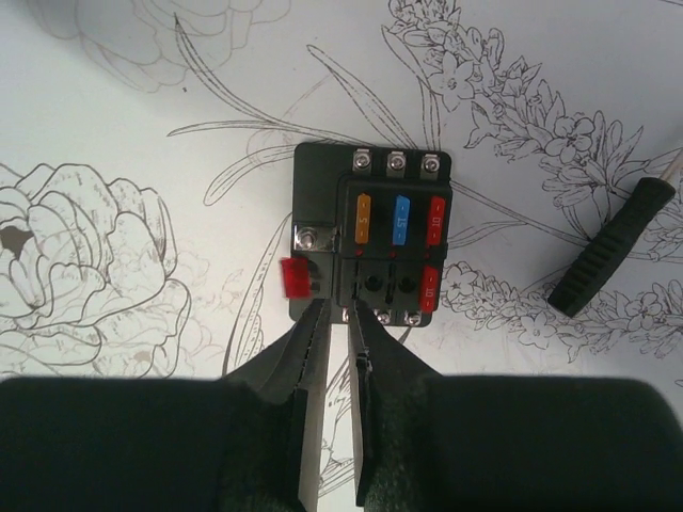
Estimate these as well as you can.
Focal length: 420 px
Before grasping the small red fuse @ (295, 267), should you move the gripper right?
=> no
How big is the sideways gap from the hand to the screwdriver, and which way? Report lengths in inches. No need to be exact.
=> right by 5 in
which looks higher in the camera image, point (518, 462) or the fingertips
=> the fingertips
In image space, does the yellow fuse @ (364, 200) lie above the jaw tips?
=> yes
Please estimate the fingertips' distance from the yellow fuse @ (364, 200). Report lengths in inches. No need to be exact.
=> about 2 in
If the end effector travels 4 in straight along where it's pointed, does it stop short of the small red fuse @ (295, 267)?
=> no
